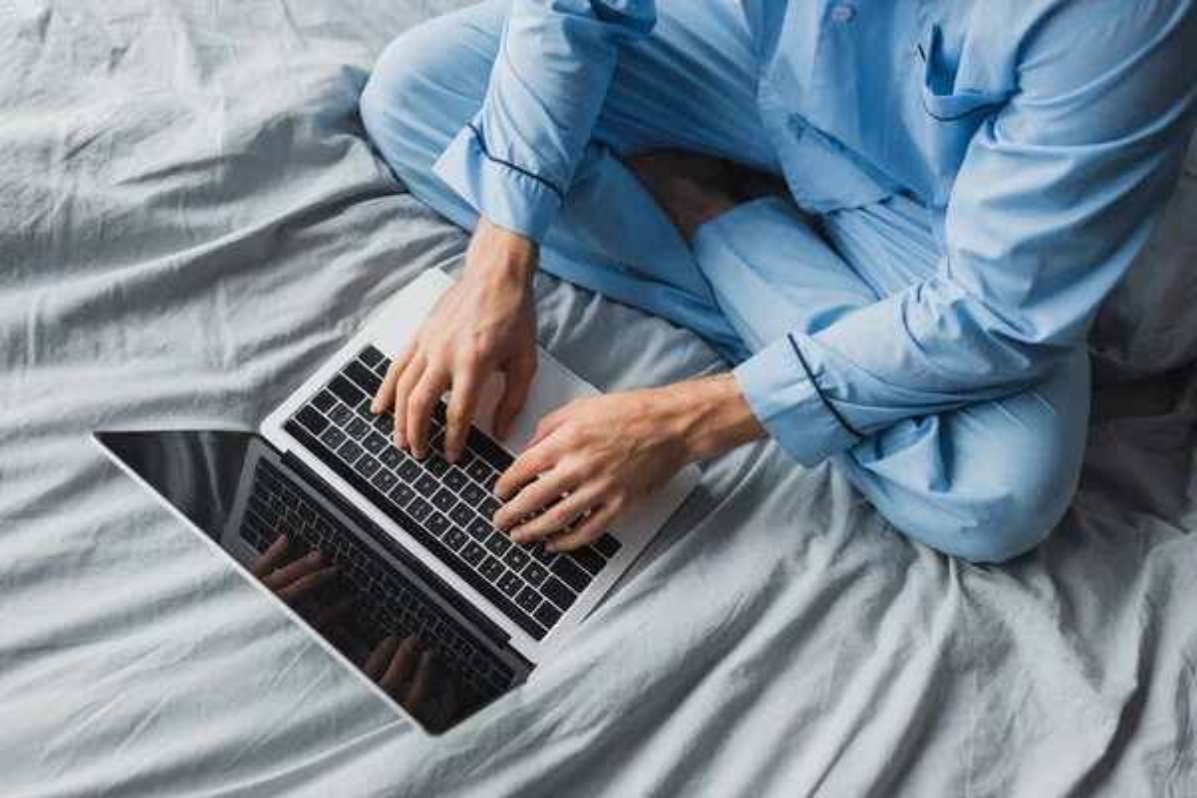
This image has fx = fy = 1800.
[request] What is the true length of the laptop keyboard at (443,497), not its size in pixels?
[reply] 0.8ft
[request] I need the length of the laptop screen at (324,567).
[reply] 1.1ft
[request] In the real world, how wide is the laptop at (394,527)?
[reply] 1.0ft
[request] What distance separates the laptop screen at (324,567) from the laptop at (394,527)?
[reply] 0.2ft
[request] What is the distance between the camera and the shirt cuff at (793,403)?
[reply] 4.6ft
